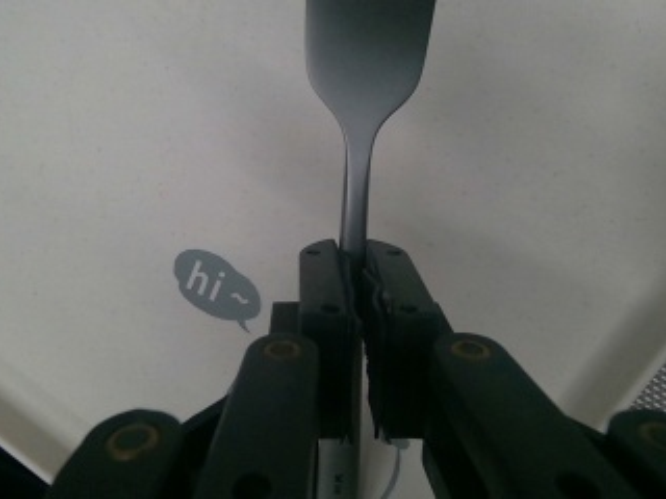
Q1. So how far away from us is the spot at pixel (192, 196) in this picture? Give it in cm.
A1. 14.6 cm

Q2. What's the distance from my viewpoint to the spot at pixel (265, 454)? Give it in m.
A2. 0.051 m

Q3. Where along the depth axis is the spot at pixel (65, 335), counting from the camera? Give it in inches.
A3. 6.1 in

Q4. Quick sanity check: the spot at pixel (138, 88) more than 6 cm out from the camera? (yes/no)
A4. yes

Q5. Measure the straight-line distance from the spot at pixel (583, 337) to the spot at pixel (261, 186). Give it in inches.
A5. 4.2 in

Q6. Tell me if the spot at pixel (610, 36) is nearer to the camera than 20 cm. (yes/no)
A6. yes

